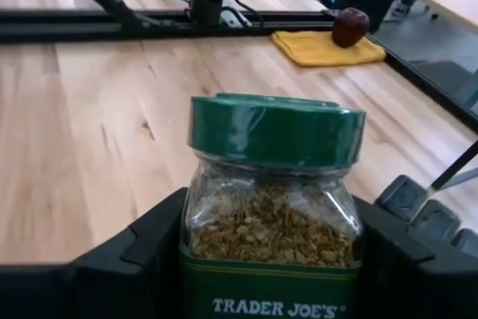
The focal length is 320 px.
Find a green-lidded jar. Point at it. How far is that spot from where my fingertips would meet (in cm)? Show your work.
Where the fingertips would meet: pixel (262, 201), depth ≈ 10.9 cm
Green-lidded jar: pixel (272, 251), depth ≈ 6.8 cm
Ahead = object depth - fingertip depth = 6.8 - 10.9 = -4.1 cm
Right of the fingertips ≈ -0.2 cm
Down from the fingertips ≈ 0.4 cm
Total distance = √(ahead² + right² + down²) = √((-4.1)² + (-0.2)² + 0.4²) = 4.1 cm
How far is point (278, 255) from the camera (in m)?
0.067
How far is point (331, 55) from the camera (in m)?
0.632
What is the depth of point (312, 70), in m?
0.589
